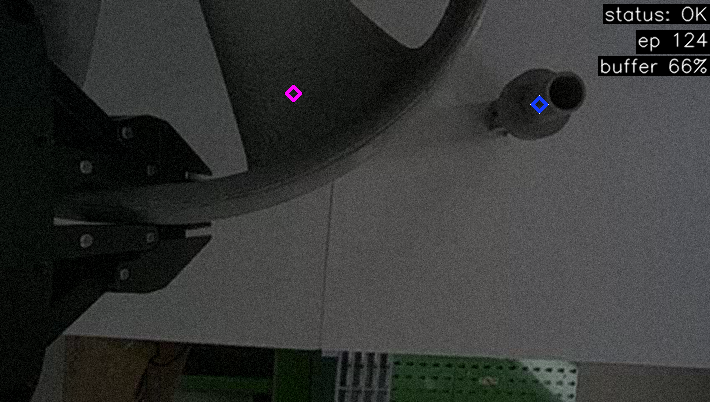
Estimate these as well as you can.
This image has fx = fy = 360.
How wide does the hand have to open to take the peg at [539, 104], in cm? 7.0 centimetres.
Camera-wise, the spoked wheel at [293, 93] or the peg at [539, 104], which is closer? The spoked wheel.
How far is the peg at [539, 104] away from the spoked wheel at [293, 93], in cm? 26.9 centimetres.
